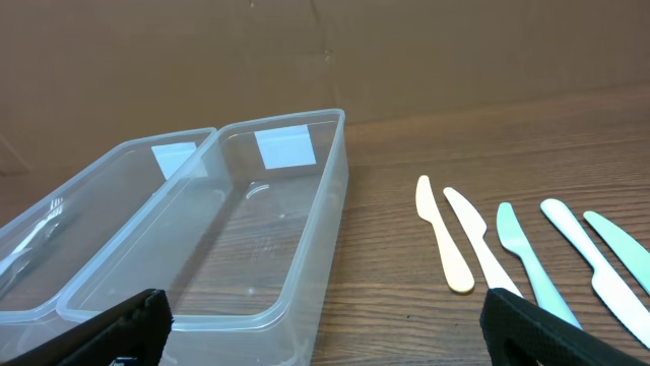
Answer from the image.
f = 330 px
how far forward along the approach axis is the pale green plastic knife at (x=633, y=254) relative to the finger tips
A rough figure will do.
The pale green plastic knife at (x=633, y=254): 0.15 m.
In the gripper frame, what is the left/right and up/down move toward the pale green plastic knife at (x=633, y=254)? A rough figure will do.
The gripper should go 0.26 m right and 0.10 m down.
